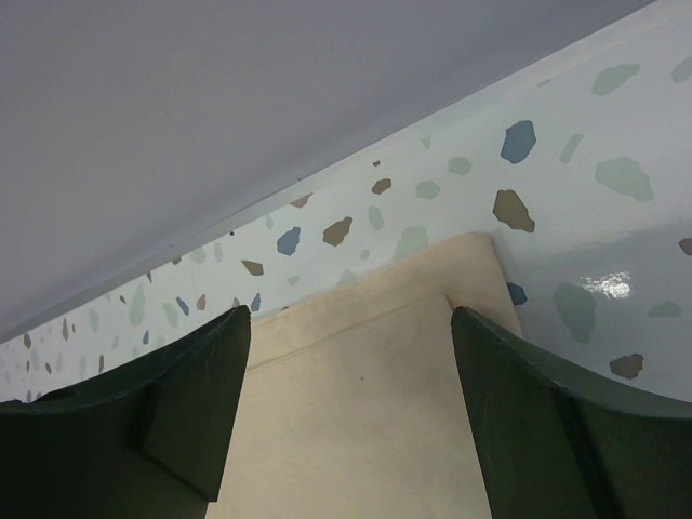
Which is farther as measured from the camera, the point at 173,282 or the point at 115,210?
the point at 173,282

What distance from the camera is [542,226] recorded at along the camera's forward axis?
153mm

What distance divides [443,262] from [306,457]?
124mm

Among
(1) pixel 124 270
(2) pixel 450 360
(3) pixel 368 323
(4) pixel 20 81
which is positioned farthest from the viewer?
(1) pixel 124 270

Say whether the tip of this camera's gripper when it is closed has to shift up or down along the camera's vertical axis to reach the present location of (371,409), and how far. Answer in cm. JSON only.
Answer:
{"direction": "down", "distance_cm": 4.7}

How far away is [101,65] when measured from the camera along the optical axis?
0.430 ft

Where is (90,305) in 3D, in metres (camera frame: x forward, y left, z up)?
(0.354, 0.222, -0.033)

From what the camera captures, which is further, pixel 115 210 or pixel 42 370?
pixel 42 370

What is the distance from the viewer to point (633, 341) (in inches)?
5.40

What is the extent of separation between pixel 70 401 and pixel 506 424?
0.289 ft

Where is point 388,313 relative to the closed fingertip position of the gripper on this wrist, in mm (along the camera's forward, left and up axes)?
(40, -17, -3)

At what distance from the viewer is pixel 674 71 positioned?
0.131 m

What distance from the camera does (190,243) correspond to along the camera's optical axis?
0.905 feet

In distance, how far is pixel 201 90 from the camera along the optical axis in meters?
0.151

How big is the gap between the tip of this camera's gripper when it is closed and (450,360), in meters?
0.051

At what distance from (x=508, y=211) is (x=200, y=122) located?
0.414ft

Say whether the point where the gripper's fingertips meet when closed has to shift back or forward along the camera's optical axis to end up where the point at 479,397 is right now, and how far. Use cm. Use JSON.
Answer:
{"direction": "back", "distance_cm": 3.0}

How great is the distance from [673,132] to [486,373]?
3.83 inches

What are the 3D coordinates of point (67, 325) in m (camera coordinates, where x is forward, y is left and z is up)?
(0.379, 0.259, -0.054)

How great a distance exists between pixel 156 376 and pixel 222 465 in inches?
1.85

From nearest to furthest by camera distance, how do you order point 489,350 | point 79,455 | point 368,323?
1. point 79,455
2. point 489,350
3. point 368,323

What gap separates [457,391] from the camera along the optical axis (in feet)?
0.561

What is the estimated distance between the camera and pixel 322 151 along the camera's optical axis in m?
0.210

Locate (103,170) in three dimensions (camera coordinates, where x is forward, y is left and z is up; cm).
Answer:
(19.0, 11.3, 4.3)

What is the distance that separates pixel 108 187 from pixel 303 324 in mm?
118

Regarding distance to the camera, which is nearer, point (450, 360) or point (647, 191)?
point (647, 191)

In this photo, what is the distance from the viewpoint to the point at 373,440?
19.4 cm
